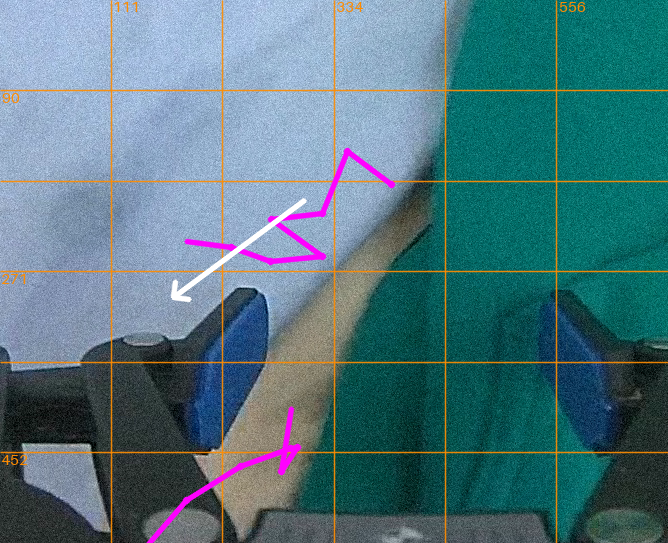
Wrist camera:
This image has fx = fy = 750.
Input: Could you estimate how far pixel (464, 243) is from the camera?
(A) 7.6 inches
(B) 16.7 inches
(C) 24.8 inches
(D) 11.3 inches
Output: (A) 7.6 inches
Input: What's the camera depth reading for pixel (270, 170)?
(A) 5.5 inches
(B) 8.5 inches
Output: (B) 8.5 inches
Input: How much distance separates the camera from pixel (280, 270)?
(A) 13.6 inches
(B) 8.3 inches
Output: (B) 8.3 inches
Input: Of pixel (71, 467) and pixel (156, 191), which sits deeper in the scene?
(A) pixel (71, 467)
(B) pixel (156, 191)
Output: (B) pixel (156, 191)
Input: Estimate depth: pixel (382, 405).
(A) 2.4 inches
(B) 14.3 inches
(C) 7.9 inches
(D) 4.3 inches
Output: (C) 7.9 inches
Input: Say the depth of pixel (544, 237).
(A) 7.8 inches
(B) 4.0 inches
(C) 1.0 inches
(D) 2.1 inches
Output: (A) 7.8 inches
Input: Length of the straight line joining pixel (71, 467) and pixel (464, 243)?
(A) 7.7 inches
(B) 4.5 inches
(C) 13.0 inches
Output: (B) 4.5 inches
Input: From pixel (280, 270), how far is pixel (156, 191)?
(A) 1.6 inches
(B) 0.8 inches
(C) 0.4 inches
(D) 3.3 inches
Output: (A) 1.6 inches
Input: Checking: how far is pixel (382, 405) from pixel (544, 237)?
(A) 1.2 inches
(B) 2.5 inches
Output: (B) 2.5 inches
